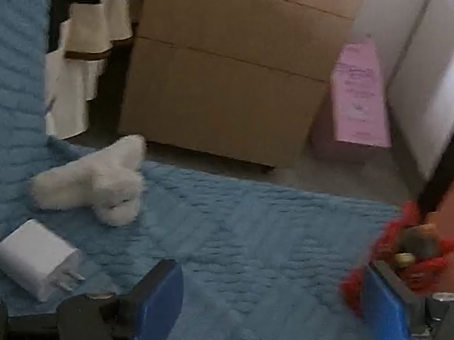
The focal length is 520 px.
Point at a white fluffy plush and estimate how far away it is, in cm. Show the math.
Location: (104, 181)
Edges: (83, 157), (113, 225)
Apparent size = √((113 - 83)² + (225 - 157)²) = 74 px
True size ≈ 5.7 cm
Depth = focal length × true size / apparent size = 520 × 5.7 / 74 = 40.1 cm
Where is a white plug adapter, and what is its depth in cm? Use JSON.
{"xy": [36, 258], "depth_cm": 30.5}
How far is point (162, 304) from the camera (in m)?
0.114
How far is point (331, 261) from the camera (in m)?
0.425
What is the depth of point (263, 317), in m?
0.357
